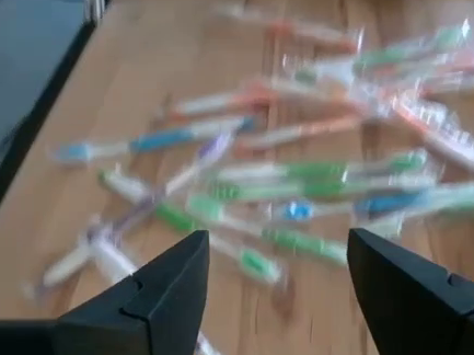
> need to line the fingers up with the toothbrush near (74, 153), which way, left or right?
Confirmed: left.
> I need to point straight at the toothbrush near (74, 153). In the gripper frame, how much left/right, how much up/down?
Go 175 mm to the left and 36 mm down.
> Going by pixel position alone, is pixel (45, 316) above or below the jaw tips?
Pixel (45, 316) appears below the jaw tips in the photo.
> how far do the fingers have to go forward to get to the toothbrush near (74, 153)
About 220 mm along the axis.
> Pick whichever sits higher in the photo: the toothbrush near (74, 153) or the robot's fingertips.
In the photo, the toothbrush near (74, 153) appears higher than the robot's fingertips.
